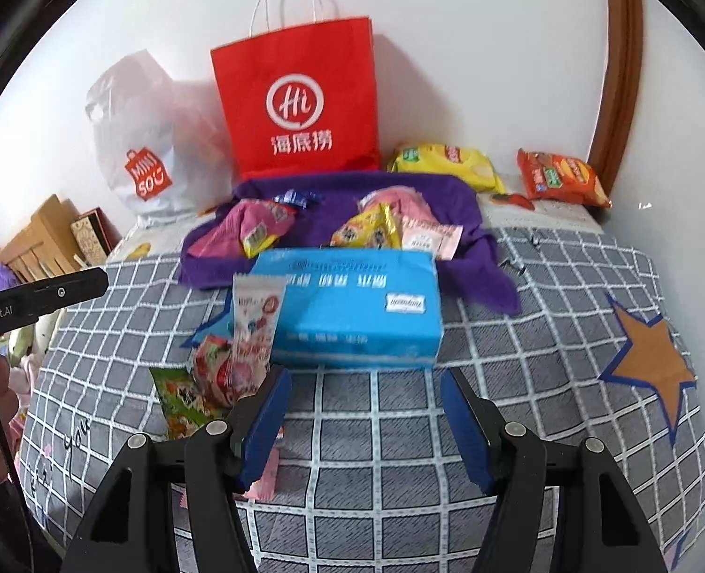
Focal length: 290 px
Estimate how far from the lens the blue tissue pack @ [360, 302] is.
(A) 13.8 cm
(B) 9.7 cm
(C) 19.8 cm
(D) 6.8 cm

C

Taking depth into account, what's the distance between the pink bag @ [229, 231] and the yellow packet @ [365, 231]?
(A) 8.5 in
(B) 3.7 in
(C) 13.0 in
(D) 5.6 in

D

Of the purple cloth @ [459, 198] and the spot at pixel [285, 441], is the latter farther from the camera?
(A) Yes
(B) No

B

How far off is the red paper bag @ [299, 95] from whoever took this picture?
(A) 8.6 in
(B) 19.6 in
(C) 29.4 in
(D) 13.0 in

D

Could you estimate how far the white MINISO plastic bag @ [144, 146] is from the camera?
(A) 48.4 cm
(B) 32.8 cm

B

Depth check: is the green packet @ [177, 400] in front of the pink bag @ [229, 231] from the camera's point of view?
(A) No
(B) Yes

B

